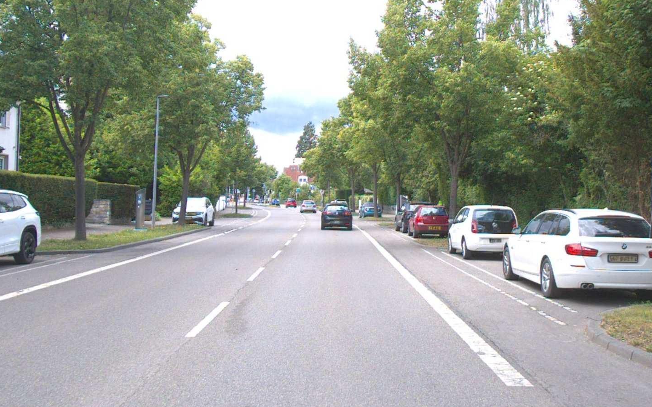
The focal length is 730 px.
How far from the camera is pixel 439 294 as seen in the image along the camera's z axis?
40.9 feet

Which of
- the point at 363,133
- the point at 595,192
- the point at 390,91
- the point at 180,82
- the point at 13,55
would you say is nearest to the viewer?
the point at 13,55

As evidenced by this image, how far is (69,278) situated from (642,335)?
10.7 metres

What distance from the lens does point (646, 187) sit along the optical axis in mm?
18098

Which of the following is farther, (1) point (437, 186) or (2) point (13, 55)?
(1) point (437, 186)

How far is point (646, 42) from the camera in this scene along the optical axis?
1621 centimetres

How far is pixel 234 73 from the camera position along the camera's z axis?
38.5 m

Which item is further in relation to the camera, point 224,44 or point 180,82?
point 224,44

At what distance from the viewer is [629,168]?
18.5 metres

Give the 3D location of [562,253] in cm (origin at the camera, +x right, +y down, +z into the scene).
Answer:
(383, 78, 1179)

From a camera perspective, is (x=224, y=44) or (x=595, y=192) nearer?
(x=595, y=192)

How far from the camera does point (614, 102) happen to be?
53.5 feet

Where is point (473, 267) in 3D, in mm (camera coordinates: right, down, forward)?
(3598, 1485, 17790)

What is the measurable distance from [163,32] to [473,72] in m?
9.87

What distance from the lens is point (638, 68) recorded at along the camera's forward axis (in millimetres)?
15446

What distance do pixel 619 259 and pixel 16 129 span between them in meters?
37.7

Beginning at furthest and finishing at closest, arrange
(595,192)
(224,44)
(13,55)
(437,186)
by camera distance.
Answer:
(437,186) → (224,44) → (595,192) → (13,55)

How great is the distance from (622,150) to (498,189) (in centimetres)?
1155

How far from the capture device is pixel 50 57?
816 inches

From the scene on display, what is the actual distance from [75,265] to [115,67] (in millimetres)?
5704

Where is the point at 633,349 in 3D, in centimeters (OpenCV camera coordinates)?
(313, 143, 742)

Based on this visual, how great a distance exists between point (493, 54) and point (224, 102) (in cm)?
1882

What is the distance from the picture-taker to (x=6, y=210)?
55.9 feet
